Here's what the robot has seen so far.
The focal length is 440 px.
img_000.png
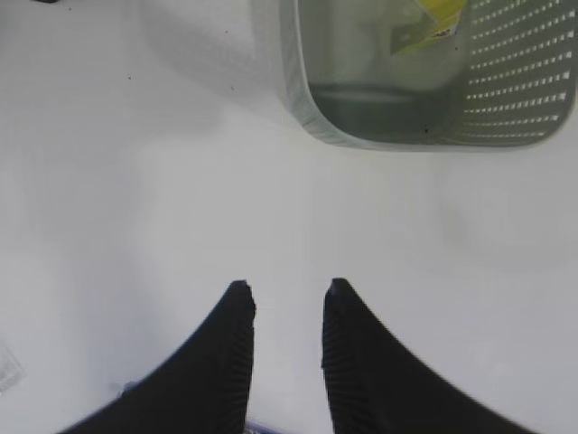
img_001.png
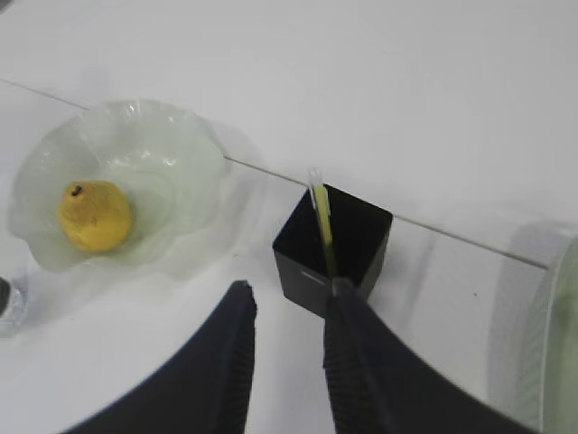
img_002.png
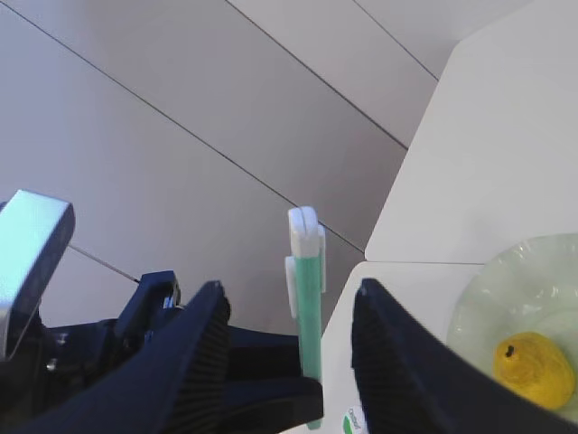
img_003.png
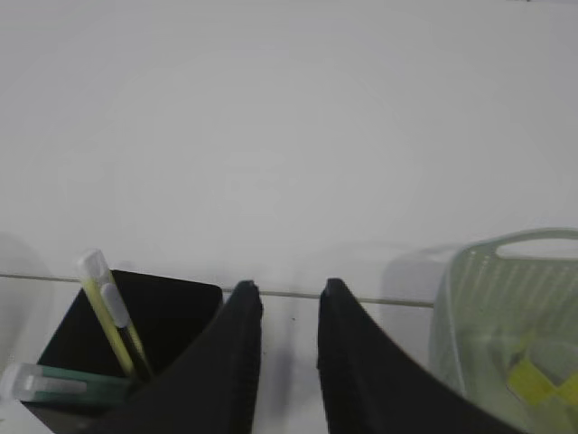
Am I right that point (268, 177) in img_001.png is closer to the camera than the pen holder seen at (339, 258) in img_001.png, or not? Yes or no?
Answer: no
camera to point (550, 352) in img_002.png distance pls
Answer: I'd say 43.4 cm.
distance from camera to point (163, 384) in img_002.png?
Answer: Looks like 7.1 cm.
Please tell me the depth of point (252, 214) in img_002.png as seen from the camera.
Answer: Close to 126.3 cm.
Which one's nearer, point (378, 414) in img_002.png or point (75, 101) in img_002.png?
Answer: Point (378, 414) in img_002.png is closer.
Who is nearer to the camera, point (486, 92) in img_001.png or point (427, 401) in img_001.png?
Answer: Looks like point (427, 401) in img_001.png.
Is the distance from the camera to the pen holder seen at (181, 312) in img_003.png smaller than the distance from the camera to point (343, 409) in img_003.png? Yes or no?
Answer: no
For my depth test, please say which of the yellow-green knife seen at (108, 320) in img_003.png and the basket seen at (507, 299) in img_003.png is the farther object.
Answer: The basket, it's more distant.
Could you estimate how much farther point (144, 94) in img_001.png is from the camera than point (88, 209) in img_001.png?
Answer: The gap is 18.4 cm.
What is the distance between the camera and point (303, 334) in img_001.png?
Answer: The camera is 41.1 cm from point (303, 334) in img_001.png.
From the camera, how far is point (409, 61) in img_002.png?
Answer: Estimated at 122.1 cm.
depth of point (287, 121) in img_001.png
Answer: Approximately 55.5 cm.
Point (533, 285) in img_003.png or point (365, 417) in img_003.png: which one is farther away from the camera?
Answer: Point (533, 285) in img_003.png, it's more distant.
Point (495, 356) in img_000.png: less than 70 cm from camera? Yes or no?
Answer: yes
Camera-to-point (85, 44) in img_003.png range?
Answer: Approximately 64.0 cm.
